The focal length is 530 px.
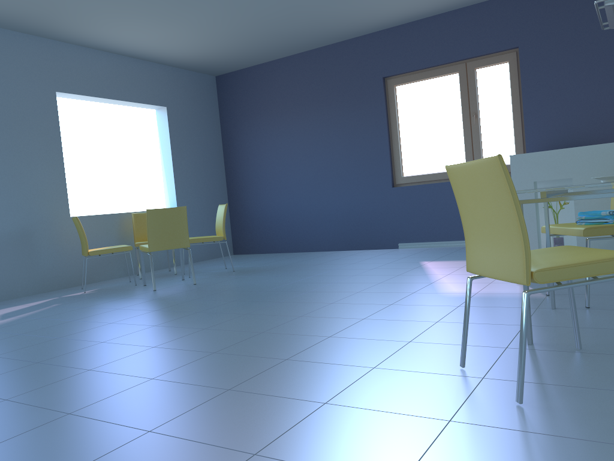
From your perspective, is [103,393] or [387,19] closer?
[103,393]

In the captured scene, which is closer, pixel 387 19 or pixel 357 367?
pixel 357 367

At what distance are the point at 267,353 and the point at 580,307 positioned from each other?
1.51 m

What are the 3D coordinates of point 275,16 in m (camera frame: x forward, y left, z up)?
(5.29, 0.31, 2.13)

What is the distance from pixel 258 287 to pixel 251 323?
132cm

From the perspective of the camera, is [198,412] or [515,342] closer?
[198,412]

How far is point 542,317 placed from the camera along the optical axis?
242cm

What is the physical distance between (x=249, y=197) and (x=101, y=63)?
8.10 feet

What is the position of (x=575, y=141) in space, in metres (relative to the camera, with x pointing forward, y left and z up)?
(5.10, -2.58, 0.85)

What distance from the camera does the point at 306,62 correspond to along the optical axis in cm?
660

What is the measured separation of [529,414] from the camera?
142cm

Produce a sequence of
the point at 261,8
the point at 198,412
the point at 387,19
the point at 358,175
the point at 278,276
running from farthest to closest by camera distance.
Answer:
1. the point at 358,175
2. the point at 387,19
3. the point at 261,8
4. the point at 278,276
5. the point at 198,412

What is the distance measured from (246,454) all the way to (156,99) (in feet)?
19.1

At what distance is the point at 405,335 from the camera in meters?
2.34

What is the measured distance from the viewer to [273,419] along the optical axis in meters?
1.55

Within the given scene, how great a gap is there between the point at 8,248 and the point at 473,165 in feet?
15.2

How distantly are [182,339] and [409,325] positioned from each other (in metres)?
1.12

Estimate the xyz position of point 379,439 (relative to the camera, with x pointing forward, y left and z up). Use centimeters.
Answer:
(136, -19, -53)

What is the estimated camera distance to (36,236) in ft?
16.8

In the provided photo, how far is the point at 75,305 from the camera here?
13.6ft

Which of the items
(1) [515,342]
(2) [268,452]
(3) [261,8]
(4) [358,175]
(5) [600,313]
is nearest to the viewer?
(2) [268,452]

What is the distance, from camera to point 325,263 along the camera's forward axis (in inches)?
211

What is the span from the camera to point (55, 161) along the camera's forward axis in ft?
17.4
